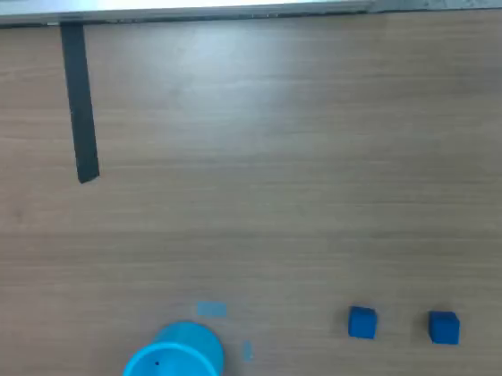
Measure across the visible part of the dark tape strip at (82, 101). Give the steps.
Physical size ≈ 2.3 cm
Edges: (69, 103), (91, 100)
Apparent size = √((91 - 69)² + (103 - 100)²) = 22 px
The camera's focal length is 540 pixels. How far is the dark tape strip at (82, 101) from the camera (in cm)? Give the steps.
Depth = focal length × physical size / apparent size = 540 × 2.3 / 22 = 56.5 cm
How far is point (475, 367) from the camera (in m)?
0.59
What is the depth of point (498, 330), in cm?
58.3
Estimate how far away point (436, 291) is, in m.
0.58
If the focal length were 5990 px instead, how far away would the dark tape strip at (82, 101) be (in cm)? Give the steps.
Depth = focal length × physical size / apparent size = 5990 × 2.3 / 22 = 626.2 cm
